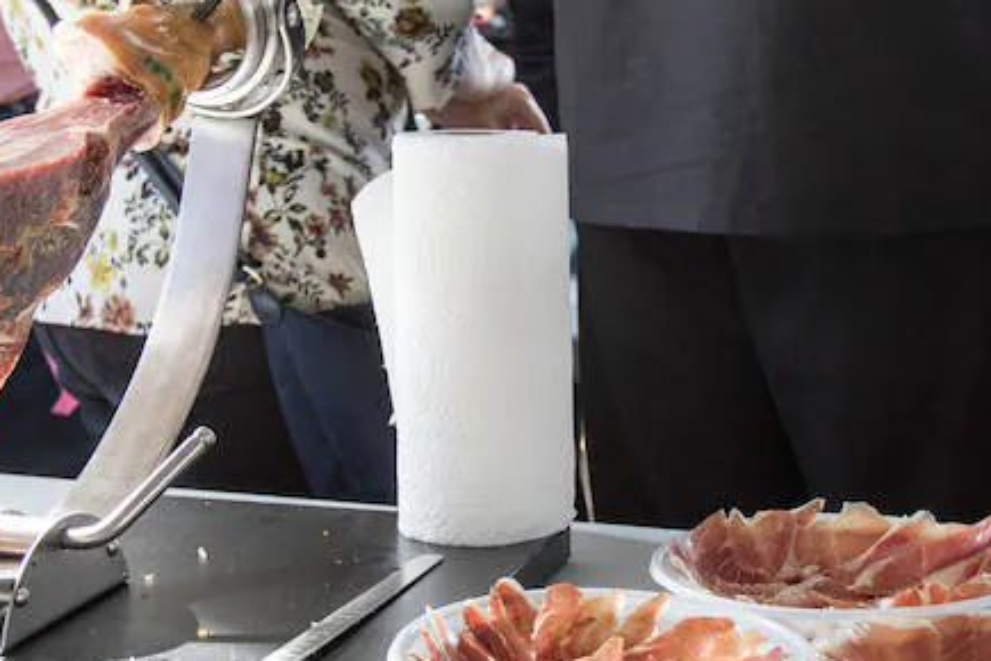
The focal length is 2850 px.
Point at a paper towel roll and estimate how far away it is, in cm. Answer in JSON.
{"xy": [477, 333], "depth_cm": 158.5}
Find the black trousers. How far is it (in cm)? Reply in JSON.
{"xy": [844, 372], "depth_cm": 198.6}
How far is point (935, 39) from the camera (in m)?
1.91
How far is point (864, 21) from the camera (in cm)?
189.9
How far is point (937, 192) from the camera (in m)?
1.92
